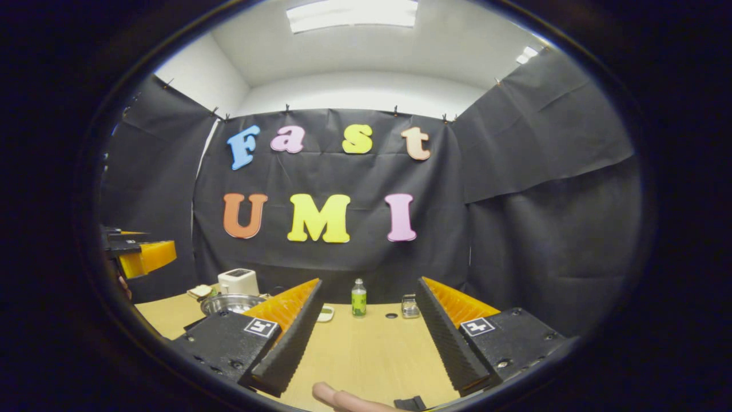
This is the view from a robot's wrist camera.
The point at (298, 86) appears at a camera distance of 132.0 cm.
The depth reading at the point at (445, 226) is 104.6 cm.
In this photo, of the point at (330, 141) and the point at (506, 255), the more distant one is the point at (330, 141).
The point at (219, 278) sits 53.4 cm from the camera.
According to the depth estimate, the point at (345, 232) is 102.3 cm from the camera.
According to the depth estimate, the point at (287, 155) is 104.4 cm from the camera.
